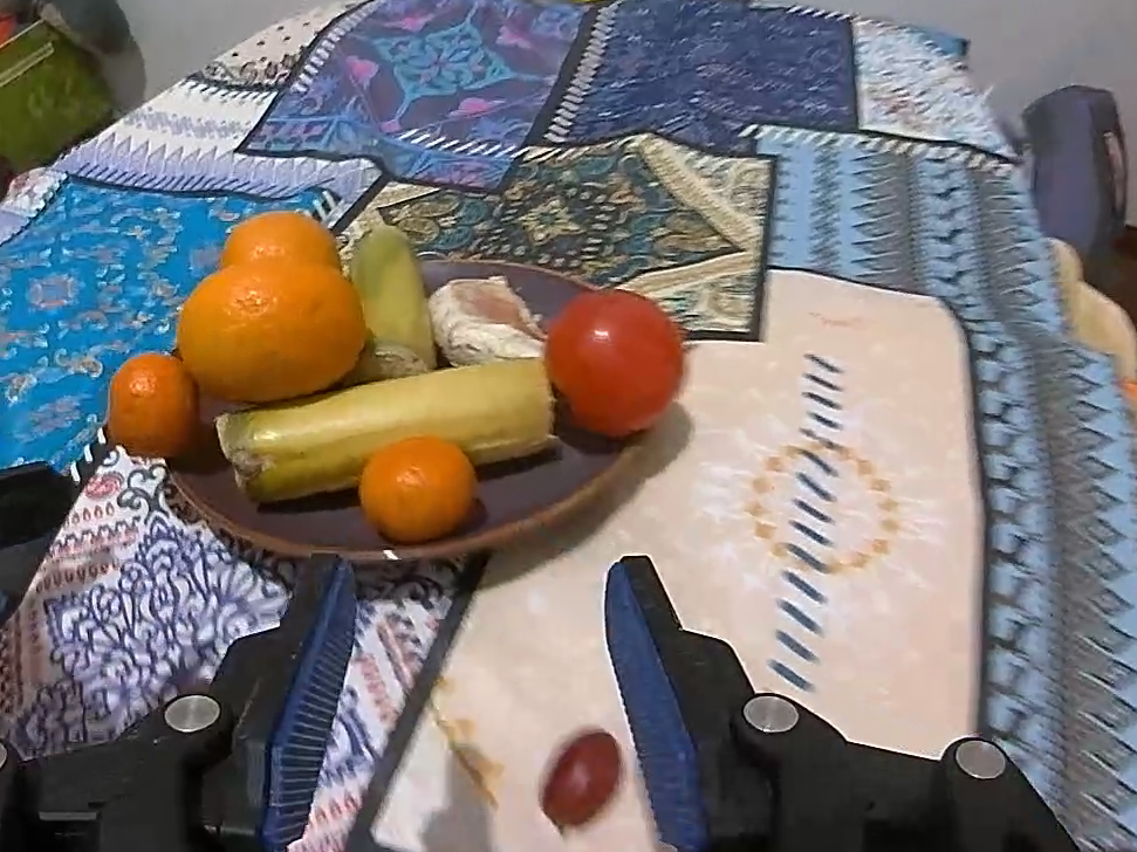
> A curtain drawn across the picture starting from the left side would cover which first, the small orange seen at (x=413, y=485) or the red tomato seen at (x=615, y=348)?
the small orange
> If the small orange seen at (x=413, y=485) and the red tomato seen at (x=615, y=348) exchange spots in this image, where does the small orange seen at (x=413, y=485) sit relative to the red tomato seen at (x=615, y=348), left or right?
right
